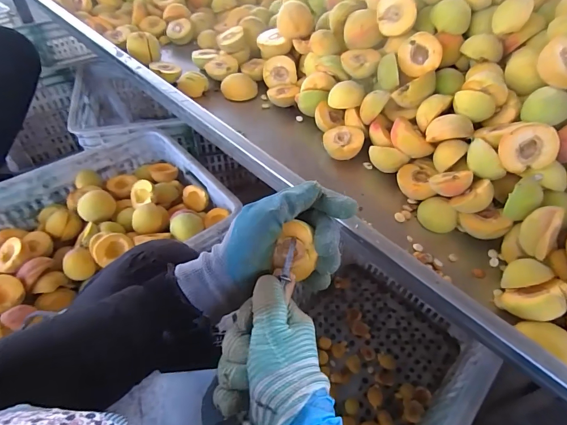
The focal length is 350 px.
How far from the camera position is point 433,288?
36.1 cm

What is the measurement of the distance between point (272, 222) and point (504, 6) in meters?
0.498

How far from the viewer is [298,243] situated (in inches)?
12.49

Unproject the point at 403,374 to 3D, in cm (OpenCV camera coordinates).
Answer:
(25.1, 33.6, 71.3)

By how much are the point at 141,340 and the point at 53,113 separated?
103.1 centimetres

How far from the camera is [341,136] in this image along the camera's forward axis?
0.559m

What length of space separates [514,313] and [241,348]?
303 millimetres

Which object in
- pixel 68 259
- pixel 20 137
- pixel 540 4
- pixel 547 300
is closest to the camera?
pixel 547 300

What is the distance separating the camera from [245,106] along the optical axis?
27.01 inches

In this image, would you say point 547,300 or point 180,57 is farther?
point 180,57

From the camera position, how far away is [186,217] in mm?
684

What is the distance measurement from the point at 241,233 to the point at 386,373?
56.9cm

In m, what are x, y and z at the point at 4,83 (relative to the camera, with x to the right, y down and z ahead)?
(-0.640, -0.298, 0.867)

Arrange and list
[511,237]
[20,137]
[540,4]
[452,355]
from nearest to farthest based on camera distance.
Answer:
[511,237] < [540,4] < [452,355] < [20,137]

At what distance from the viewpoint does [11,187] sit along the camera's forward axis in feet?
2.364

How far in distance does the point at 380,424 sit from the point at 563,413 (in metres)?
0.361

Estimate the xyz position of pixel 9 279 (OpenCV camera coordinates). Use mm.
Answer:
(-446, 110, 615)

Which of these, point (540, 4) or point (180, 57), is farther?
point (180, 57)

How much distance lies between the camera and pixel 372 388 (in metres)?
0.692

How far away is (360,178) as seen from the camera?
0.565 meters

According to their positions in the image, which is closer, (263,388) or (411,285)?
(263,388)

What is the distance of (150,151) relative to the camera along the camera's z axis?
85.9 centimetres

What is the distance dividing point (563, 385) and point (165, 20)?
3.202 feet
